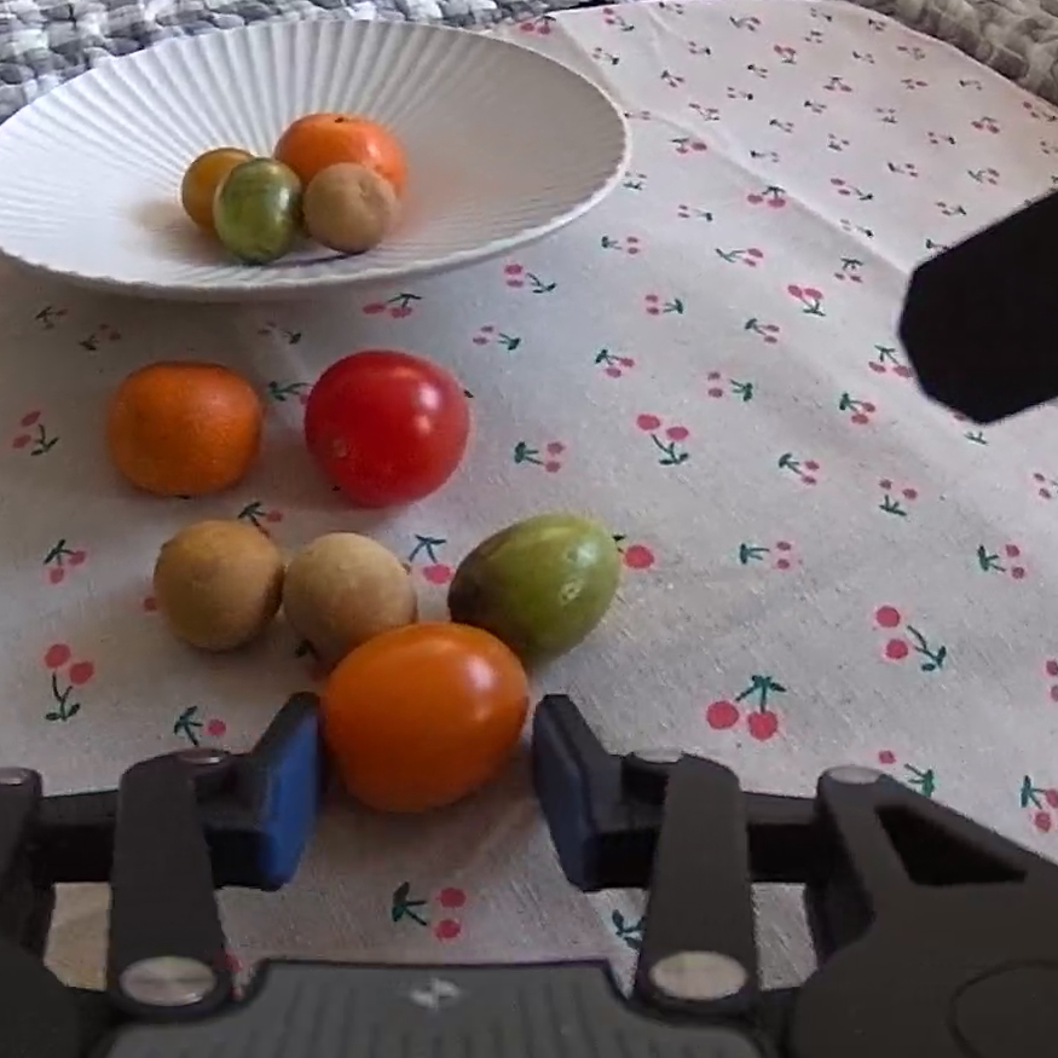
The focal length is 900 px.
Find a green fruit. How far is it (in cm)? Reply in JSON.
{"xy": [541, 583], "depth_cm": 17.0}
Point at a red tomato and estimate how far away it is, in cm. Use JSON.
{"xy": [386, 425], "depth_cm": 19.8}
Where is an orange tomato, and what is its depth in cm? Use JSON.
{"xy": [427, 707], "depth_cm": 14.6}
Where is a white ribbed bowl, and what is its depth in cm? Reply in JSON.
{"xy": [514, 145], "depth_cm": 29.2}
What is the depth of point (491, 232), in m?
0.240
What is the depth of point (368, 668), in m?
0.151
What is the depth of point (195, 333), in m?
0.260
